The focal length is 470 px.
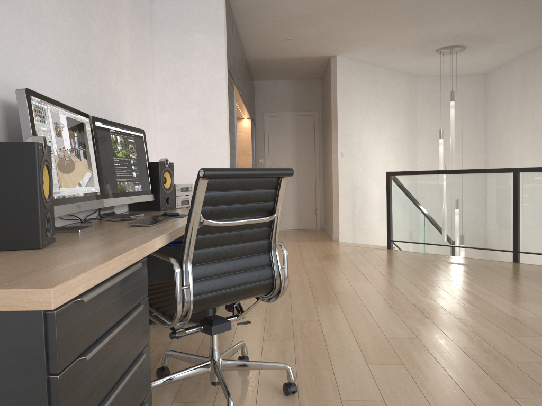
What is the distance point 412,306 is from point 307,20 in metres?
3.39

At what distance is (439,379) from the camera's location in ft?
7.13

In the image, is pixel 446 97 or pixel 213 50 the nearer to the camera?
pixel 213 50

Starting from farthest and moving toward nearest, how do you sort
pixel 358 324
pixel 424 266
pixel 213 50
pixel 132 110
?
1. pixel 424 266
2. pixel 213 50
3. pixel 132 110
4. pixel 358 324

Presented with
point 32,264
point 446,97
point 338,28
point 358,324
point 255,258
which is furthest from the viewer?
point 446,97

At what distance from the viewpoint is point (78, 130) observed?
212 centimetres

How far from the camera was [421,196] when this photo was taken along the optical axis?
573 cm

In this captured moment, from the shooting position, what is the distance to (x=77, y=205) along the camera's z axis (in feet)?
6.47

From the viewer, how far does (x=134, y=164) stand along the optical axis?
9.21ft

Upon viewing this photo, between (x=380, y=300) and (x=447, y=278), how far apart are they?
3.45ft

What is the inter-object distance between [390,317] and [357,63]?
4.91 metres

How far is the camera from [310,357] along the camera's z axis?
8.14ft

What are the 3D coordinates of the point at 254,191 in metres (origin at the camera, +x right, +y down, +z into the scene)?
(-0.07, -0.05, 1.89)

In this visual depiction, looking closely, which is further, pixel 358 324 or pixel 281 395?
pixel 358 324

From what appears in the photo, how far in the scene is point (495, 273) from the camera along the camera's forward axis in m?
4.44

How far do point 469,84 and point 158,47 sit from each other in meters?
6.33

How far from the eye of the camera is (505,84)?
7.57m

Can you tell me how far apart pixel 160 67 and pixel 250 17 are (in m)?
1.67

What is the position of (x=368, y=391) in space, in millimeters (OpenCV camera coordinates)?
(427, 832, 2064)

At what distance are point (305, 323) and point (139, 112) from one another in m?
1.93

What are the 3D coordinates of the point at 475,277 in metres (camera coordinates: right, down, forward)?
(1.87, 0.68, 4.30)

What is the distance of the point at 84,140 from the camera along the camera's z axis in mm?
2181
